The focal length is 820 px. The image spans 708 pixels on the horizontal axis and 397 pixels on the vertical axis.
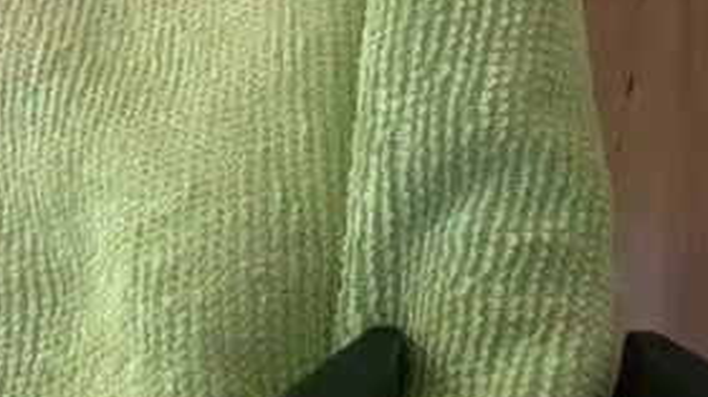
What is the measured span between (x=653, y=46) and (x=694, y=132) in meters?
0.016

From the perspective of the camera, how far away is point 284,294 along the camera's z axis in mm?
112

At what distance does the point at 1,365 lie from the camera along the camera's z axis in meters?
0.130

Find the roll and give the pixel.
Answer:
[486, 314]

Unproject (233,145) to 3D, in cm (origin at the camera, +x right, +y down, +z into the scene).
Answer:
(-1.7, -0.8, 12.3)

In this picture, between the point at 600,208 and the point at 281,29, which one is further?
the point at 281,29

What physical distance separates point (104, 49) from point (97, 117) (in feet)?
0.042

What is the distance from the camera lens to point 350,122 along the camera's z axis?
11.8cm

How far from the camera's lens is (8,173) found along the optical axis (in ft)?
0.463

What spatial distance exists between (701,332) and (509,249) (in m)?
0.036

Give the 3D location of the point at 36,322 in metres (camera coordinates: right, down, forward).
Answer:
(-0.048, 0.019, 0.131)

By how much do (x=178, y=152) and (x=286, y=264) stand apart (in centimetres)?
2.7

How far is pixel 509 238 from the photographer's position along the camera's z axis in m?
0.096

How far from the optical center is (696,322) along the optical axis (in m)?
0.110

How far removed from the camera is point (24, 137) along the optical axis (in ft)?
0.468

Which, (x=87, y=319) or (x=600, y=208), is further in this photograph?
(x=87, y=319)

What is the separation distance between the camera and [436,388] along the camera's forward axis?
9.5cm
